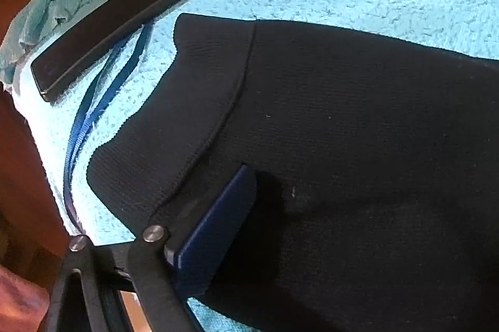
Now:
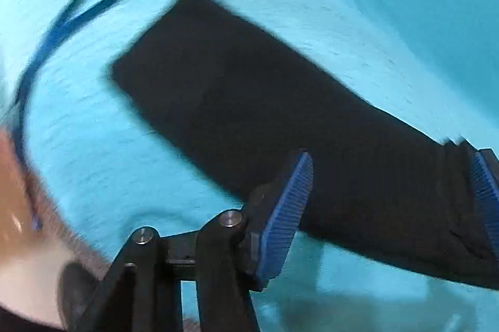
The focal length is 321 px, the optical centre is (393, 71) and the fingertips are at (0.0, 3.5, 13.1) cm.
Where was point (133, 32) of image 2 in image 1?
[141, 101]
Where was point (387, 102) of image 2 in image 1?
out of view
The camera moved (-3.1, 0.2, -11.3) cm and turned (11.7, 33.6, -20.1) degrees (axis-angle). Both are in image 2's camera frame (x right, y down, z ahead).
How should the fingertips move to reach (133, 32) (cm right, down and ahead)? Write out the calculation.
Same point in image 1: (141, 101)
Lens distortion: too large to triangulate
Depth by eye ≈ 15.1 cm
Right of the camera ≈ -16.2 cm
Down from the camera ≈ -2.4 cm
Offset = (right, down, depth) - fingertips = (-16.2, -2.4, 15.1) - (0.0, 3.5, 13.1) = (-16.2, -5.9, 2.0) cm
Would closing now pinch that exact spot? no
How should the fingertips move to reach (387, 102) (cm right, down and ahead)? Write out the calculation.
Same point in image 1: out of view, so can't triangulate
Depth by eye ≈ 37.8 cm
Right of the camera = (x - centre x) × depth / focal length = (387 - 393) × 37.8 / 321 = -0.7 cm
Down from the camera = (y - centre y) × depth / focal length = (102 - 71) × 37.8 / 321 = 3.7 cm
Offset = (right, down, depth) - fingertips = (-0.7, 3.7, 37.8) - (0.0, 3.5, 13.1) = (-0.7, 0.2, 24.7) cm
Would closing now pinch that exact spot? no
